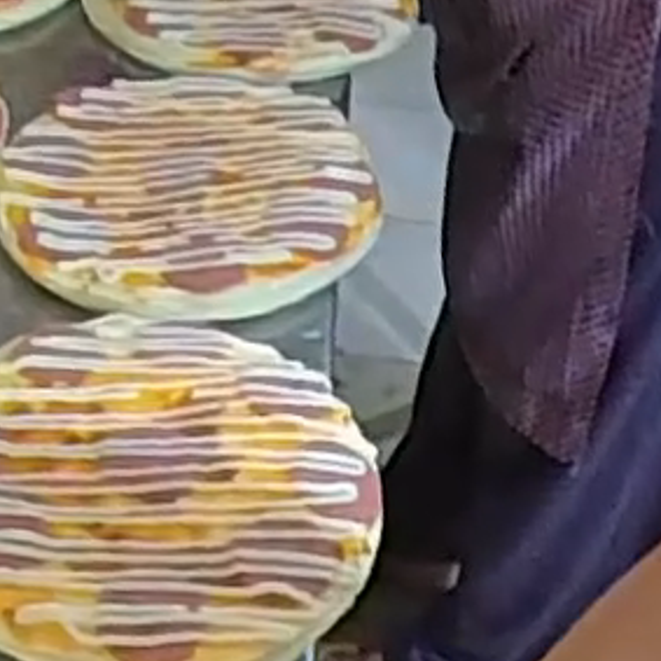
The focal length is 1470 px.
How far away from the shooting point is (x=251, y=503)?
23.64 inches

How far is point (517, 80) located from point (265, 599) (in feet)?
1.72

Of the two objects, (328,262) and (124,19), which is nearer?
(328,262)

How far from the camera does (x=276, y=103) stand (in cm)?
83.8

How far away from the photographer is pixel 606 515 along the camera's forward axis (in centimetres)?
114.4

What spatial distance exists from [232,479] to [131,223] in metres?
0.19

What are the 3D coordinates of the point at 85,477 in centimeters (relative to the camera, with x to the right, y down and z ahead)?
(-10.2, 6.1, 60.5)

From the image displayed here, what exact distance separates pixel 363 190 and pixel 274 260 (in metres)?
0.07

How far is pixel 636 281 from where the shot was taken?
3.320 ft

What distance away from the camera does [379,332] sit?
185.5 centimetres

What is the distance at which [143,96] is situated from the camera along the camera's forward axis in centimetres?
83.1

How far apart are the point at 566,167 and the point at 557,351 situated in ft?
0.57

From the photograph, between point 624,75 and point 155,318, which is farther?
point 624,75

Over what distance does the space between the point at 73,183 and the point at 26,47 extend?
17.5 cm

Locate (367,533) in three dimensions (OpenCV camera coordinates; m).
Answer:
(0.015, 0.083, 0.605)

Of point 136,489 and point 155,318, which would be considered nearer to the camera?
point 136,489

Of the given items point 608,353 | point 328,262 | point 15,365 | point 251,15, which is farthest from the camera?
point 608,353

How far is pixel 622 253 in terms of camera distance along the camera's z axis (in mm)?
993

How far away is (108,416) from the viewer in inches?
24.92

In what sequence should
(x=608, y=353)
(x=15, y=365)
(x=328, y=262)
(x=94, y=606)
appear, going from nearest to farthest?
(x=94, y=606) < (x=15, y=365) < (x=328, y=262) < (x=608, y=353)

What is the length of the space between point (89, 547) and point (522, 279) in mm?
500

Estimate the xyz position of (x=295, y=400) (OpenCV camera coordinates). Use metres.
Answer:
(-0.016, 0.031, 0.649)

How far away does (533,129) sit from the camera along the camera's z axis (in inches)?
38.19
